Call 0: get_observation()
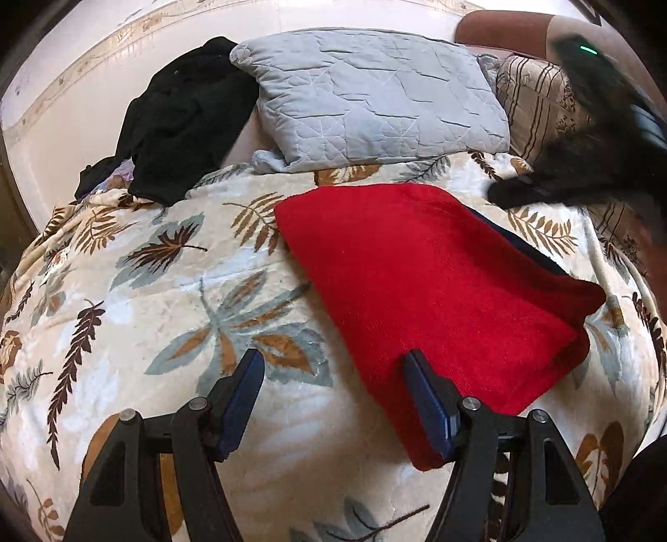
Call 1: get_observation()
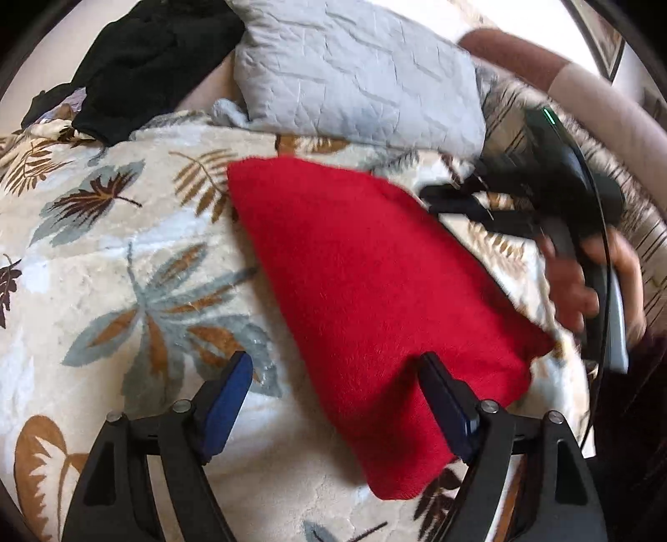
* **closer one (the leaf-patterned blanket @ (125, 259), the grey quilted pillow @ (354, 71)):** leaf-patterned blanket
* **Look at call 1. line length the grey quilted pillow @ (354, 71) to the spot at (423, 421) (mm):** 442
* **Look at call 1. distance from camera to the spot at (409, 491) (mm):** 91
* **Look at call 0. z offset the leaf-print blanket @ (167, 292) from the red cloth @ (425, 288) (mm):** 73
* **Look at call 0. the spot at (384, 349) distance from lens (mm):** 138
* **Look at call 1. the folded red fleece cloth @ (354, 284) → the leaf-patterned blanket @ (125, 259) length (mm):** 181
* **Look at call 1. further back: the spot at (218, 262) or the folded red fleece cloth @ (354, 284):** spot at (218, 262)
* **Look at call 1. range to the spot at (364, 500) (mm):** 114
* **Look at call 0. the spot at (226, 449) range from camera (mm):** 65
